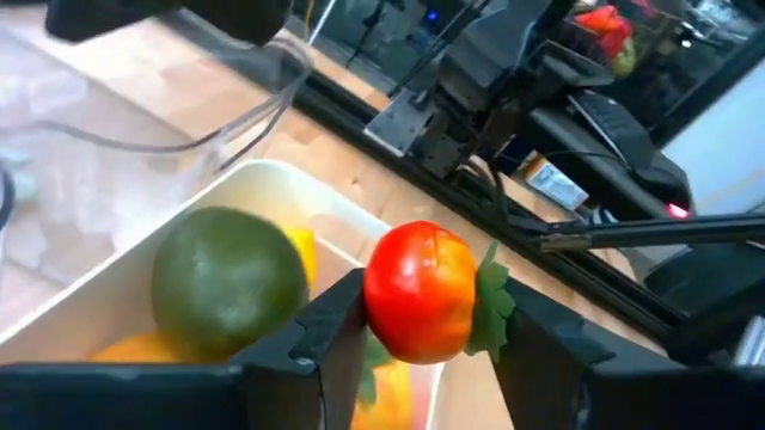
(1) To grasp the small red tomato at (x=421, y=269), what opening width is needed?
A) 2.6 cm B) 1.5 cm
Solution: A
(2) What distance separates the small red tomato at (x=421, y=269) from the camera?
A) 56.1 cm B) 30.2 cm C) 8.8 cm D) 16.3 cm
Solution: C
